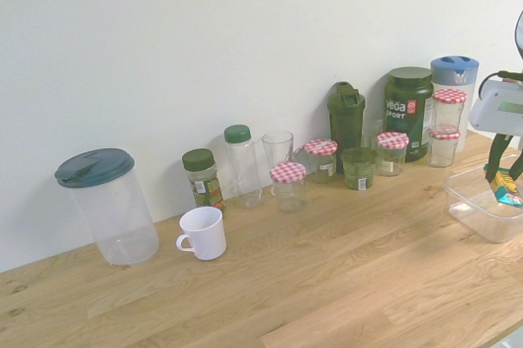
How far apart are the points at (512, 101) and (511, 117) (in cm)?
2.6
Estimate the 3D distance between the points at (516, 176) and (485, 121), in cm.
14.0
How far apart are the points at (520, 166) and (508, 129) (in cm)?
8.8
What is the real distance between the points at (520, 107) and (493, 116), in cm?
4.3
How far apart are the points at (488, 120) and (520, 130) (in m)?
0.060
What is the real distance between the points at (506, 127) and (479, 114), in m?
0.054
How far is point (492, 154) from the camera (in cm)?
70.7
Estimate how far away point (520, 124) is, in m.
0.646
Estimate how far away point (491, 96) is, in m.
0.619
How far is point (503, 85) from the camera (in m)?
0.611
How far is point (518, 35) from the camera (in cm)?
49.7
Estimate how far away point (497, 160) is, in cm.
69.6
